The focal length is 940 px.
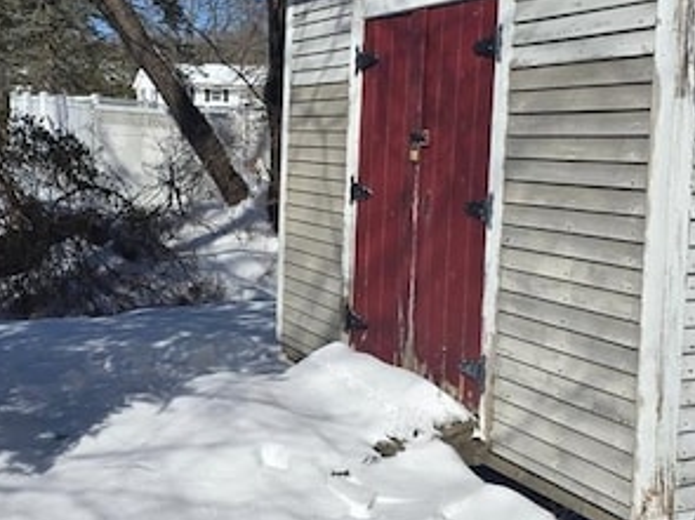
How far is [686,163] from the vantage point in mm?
3641

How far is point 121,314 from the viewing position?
9.54 meters

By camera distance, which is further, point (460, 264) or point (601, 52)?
point (460, 264)

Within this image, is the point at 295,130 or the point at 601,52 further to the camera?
the point at 295,130

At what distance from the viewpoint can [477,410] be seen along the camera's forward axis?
4780mm

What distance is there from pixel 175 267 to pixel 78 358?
4322 mm

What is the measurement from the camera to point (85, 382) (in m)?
6.37

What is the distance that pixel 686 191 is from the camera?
12.0 ft

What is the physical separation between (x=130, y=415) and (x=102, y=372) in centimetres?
126

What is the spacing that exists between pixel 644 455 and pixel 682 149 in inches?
46.8

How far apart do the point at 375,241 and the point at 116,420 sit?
1840 millimetres

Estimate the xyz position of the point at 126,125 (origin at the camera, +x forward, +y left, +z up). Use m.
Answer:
(18.69, 4.49, 2.73)

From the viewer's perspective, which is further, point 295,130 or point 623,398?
point 295,130

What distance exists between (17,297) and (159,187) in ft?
16.4

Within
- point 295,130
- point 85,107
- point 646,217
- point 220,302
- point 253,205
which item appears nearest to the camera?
point 646,217

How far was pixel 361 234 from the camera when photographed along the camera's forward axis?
19.1 ft

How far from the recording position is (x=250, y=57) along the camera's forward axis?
1144 inches

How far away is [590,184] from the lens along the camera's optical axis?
4.03m

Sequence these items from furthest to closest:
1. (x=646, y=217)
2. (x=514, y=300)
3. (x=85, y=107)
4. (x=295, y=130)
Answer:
(x=85, y=107) → (x=295, y=130) → (x=514, y=300) → (x=646, y=217)

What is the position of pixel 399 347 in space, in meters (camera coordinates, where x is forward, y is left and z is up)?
(5.45, -0.29, -0.49)

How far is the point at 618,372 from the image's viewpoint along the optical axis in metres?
3.88

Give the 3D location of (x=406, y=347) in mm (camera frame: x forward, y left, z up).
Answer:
(5372, -326, -485)

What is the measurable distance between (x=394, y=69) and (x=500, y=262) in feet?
4.87
